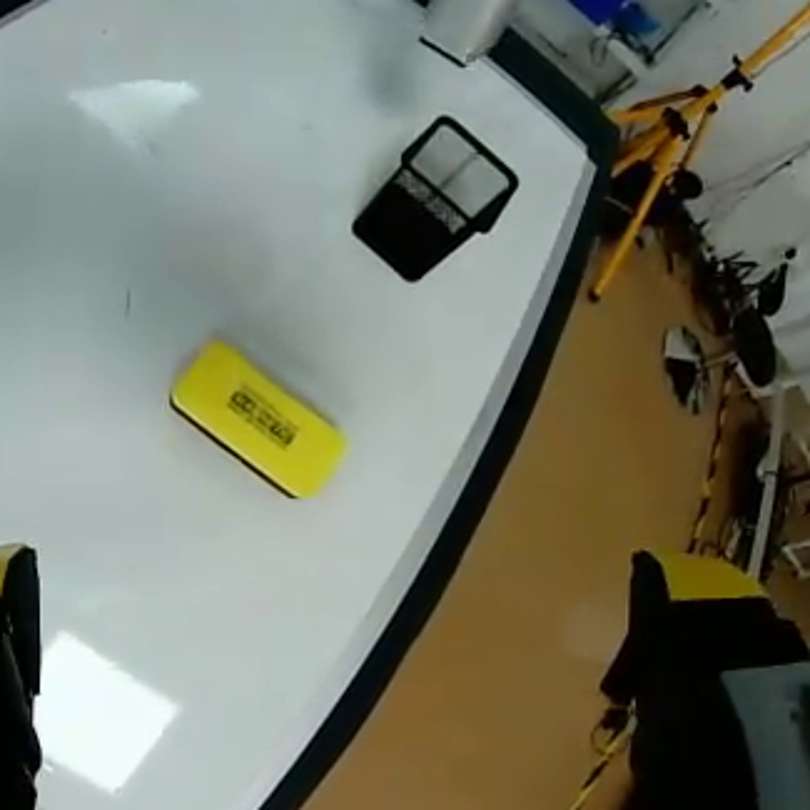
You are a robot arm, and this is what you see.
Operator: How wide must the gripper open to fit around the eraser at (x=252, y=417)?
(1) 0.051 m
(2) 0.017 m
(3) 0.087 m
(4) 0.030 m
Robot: (1) 0.051 m
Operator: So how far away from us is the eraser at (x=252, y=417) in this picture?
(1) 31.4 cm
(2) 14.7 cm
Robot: (1) 31.4 cm
